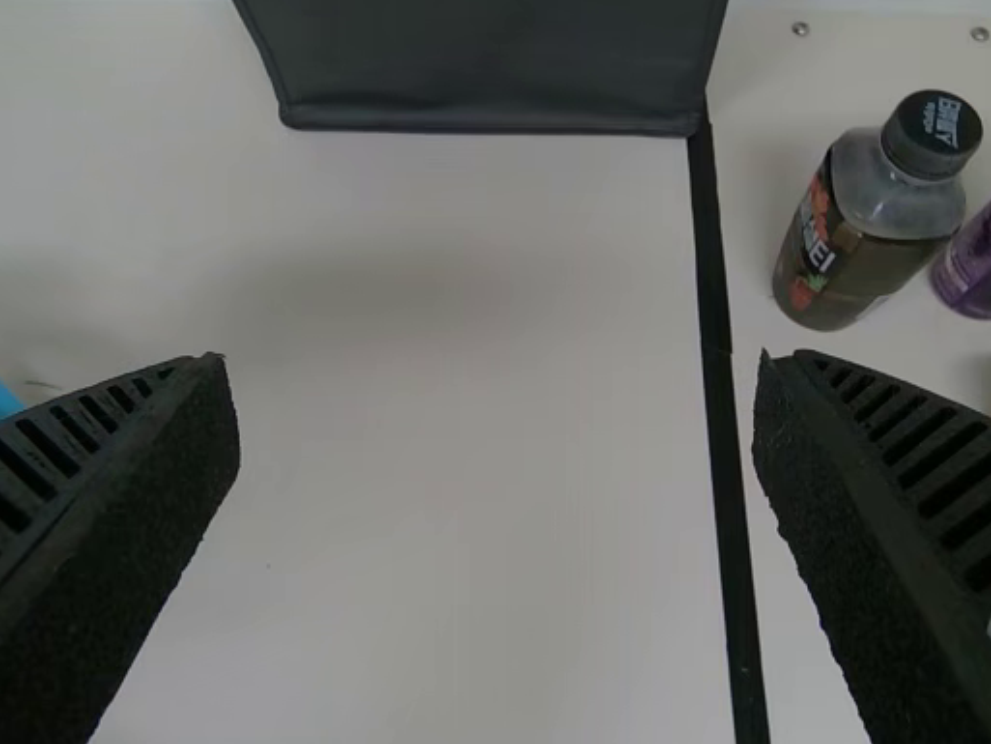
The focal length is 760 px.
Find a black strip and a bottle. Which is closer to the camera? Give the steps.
Black strip: at (706, 201), depth ~ 52.3 cm
Bottle: at (881, 209), depth ~ 37.0 cm
Depths: 37.0 < 52.3
Closer: bottle
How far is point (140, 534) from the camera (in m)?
0.09
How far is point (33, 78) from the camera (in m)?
0.56
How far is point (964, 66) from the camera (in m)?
0.58
